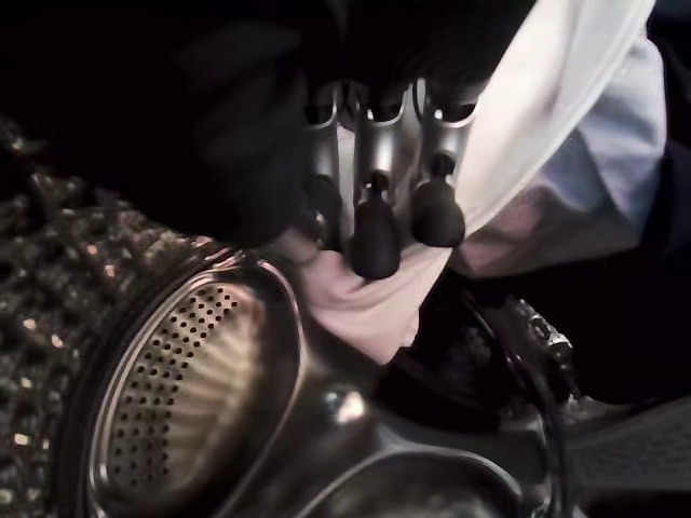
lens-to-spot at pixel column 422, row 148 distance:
3.8 inches
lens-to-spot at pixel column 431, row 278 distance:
5.0 inches
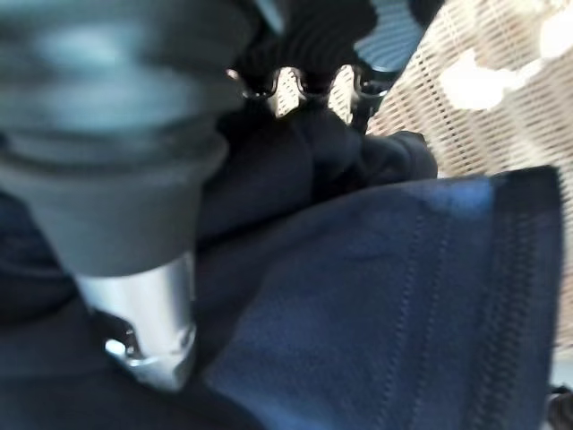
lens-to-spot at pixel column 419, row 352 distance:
2.5 inches
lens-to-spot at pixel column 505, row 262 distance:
2.5 inches
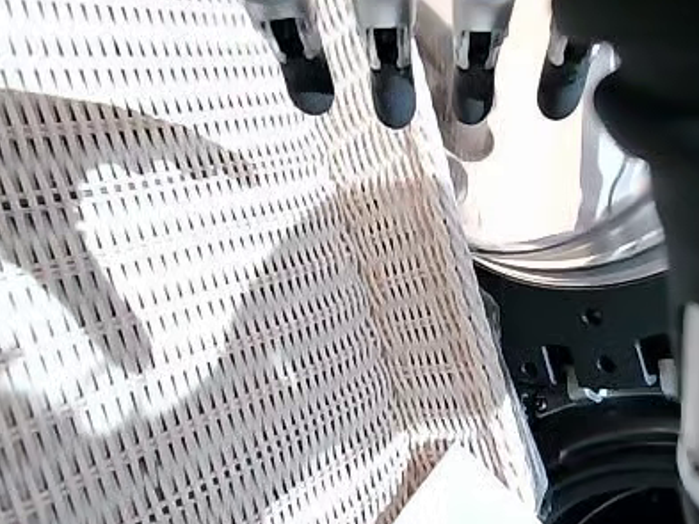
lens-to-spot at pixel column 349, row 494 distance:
12.8 inches
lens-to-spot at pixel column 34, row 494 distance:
8.9 inches
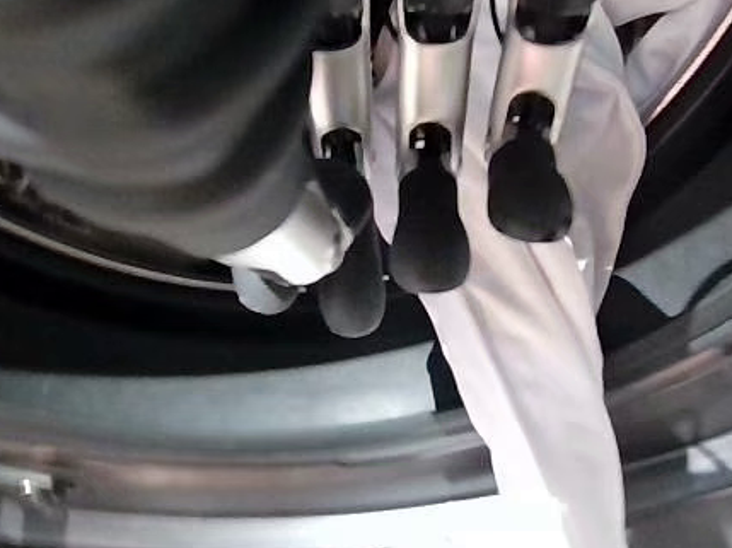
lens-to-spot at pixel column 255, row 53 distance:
2.5 inches
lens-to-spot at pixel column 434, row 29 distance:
4.6 inches
